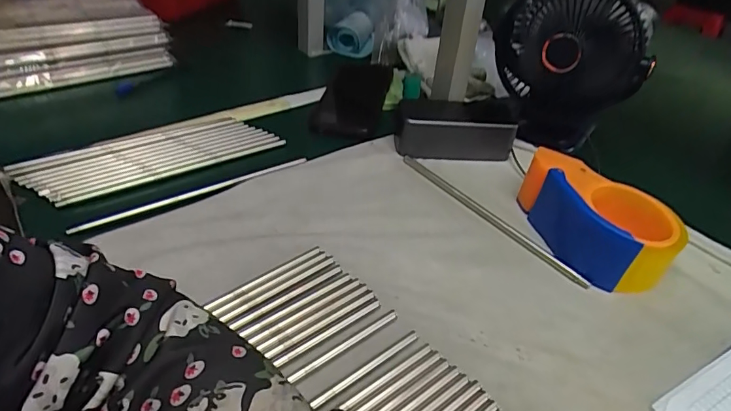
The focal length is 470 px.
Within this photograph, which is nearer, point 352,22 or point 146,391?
point 146,391

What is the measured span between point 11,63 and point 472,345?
2.160ft

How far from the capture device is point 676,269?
428 millimetres

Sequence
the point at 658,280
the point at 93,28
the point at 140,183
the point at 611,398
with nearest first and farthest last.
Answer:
the point at 611,398 → the point at 658,280 → the point at 140,183 → the point at 93,28

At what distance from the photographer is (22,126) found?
0.614 metres

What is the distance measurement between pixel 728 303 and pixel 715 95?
0.487 metres

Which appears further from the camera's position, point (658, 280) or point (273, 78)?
point (273, 78)

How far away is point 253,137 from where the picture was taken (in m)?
0.551

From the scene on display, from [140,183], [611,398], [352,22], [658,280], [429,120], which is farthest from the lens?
[352,22]

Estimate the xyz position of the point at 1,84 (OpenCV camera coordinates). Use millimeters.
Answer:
(-461, -153, 595)

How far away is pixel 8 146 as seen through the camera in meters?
0.619

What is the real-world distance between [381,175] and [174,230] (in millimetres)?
212

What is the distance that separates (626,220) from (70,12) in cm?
75.9

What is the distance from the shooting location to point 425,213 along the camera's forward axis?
456 millimetres

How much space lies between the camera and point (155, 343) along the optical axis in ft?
0.682

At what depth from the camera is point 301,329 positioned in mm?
334

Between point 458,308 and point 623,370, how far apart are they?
12.4 centimetres

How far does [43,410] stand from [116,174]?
1.086ft

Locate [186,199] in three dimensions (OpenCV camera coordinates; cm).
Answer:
(-16.8, -0.6, 44.0)

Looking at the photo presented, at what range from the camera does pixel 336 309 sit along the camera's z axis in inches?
13.94

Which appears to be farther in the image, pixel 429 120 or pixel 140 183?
pixel 429 120

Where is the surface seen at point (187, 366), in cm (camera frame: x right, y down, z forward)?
(-7.7, 6.9, 20.3)

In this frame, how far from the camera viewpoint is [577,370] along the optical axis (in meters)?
0.337
